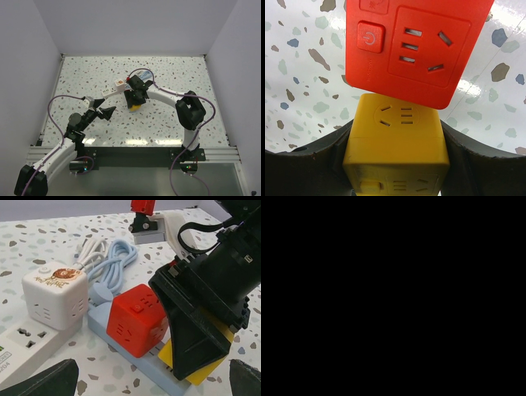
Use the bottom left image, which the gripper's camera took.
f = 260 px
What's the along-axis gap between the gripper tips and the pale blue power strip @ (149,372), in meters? That'd be 0.096 meters.
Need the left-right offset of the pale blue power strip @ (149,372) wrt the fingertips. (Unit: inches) 0.5 inches left to line up with the pale blue power strip @ (149,372).
